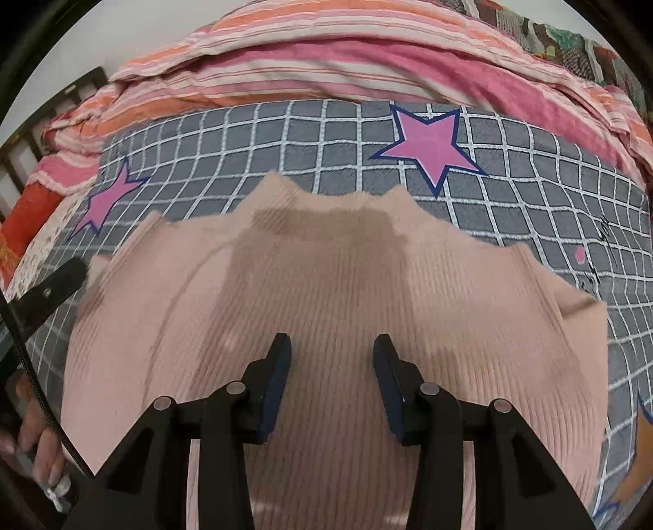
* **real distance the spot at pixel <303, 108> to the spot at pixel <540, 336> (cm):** 32
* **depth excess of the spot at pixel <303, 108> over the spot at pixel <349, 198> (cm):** 5
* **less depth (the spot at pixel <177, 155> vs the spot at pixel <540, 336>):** spot at pixel <540, 336>
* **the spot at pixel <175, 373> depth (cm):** 11
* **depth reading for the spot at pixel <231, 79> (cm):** 25
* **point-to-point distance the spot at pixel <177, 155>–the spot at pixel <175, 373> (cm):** 31
